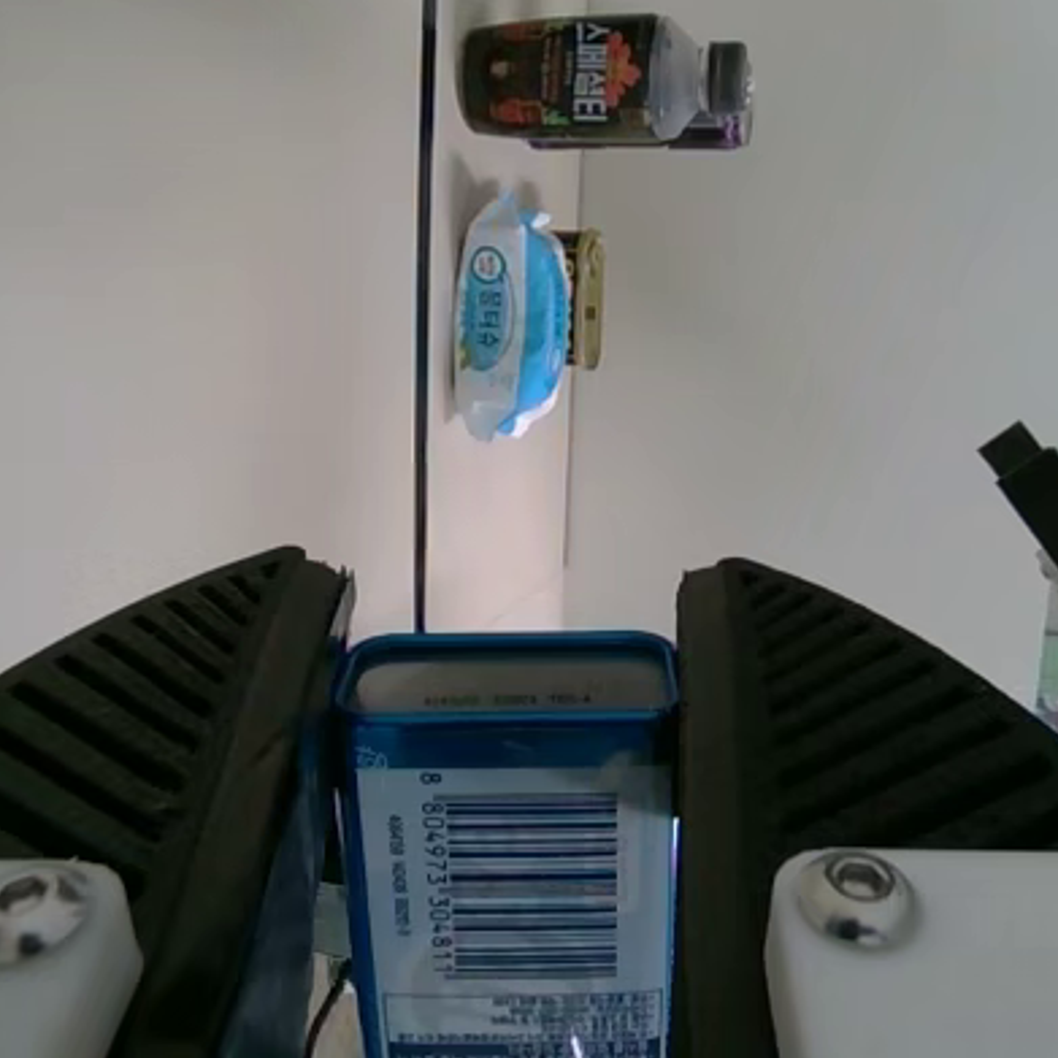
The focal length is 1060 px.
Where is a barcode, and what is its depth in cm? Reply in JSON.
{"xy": [534, 856], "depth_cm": 11.2}
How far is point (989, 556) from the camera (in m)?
0.83
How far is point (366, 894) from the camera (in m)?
0.11
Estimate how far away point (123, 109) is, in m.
0.36
